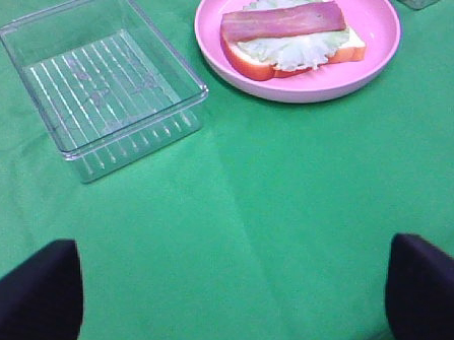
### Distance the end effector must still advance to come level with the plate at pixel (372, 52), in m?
0.415 meters.

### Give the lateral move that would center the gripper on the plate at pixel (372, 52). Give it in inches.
5.9 inches right.

